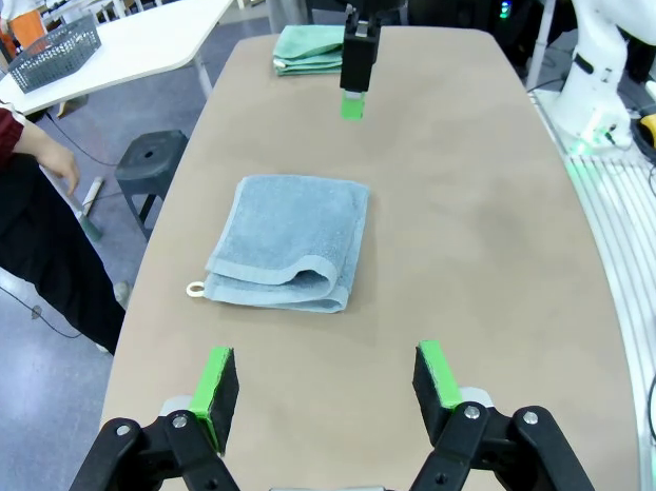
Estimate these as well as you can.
Question: Distance of the spot at x=228, y=299 from the lens (centimeters)? Leave out the unit.
Answer: 41.4

Question: Which is farther away in this picture, the spot at x=114, y=450 or the spot at x=392, y=209?
Answer: spot at x=392, y=209

Question: Distance from the spot at x=114, y=450 to the spot at x=104, y=14 (centimeters)? Leave out the unit.
Answer: 379.9

Question: How far off is the spot at x=49, y=331 from whoever took this picture (centimeters)? Leave out the unit.
Answer: 142.9

Question: nearer the camera? the spot at x=612, y=42 or the spot at x=104, y=14
Answer: spot at x=612, y=42

